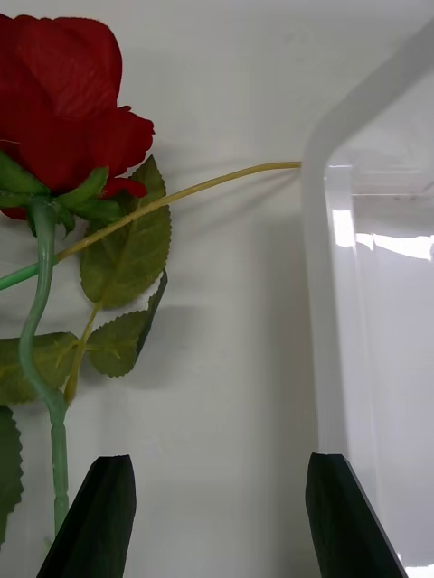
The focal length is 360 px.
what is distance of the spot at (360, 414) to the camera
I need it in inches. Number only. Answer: 5.5
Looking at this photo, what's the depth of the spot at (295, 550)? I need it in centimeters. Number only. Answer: 16.7
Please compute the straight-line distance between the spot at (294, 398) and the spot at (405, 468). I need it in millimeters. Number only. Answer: 61
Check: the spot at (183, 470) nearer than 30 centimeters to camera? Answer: yes
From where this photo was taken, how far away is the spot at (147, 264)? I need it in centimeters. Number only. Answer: 17.5
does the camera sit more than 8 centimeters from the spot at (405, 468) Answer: yes
